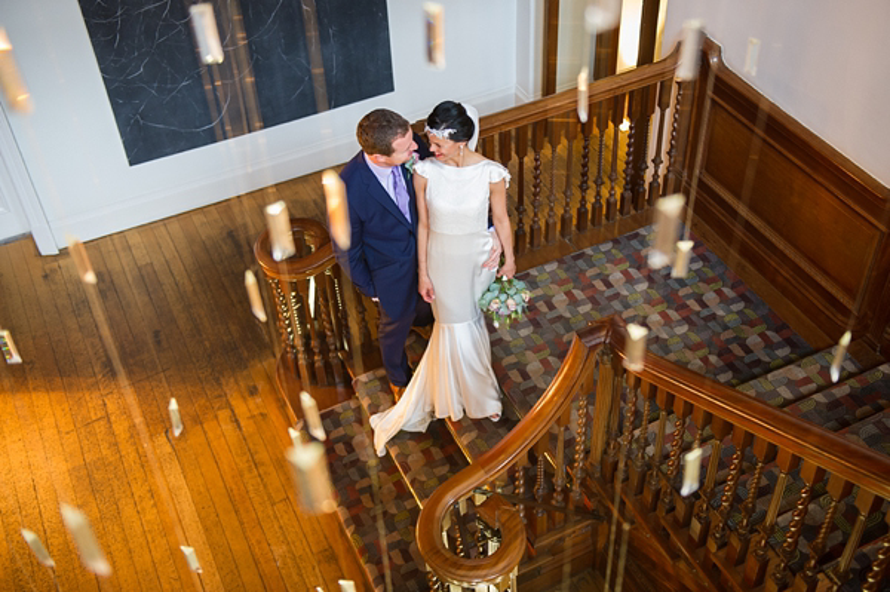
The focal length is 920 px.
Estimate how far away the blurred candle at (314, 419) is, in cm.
482.4
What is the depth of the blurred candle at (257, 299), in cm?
572.7
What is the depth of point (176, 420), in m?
5.020
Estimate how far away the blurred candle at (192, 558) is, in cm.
436.7
